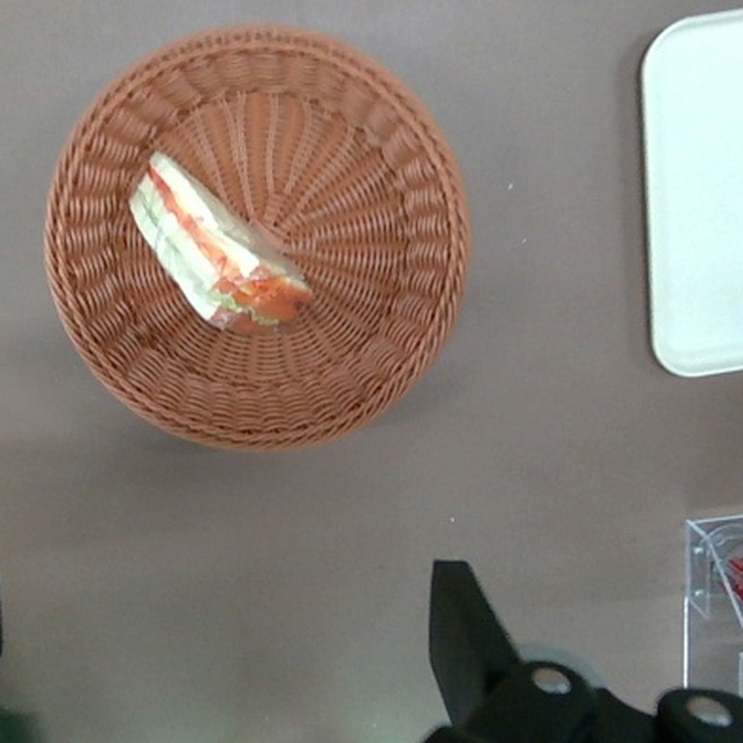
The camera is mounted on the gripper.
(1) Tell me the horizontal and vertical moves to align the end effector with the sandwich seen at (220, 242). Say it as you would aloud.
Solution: left: two centimetres; up: six centimetres
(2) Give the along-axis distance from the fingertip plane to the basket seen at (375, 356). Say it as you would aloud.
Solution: thirty-nine centimetres
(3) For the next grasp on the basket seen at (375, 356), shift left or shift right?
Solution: right
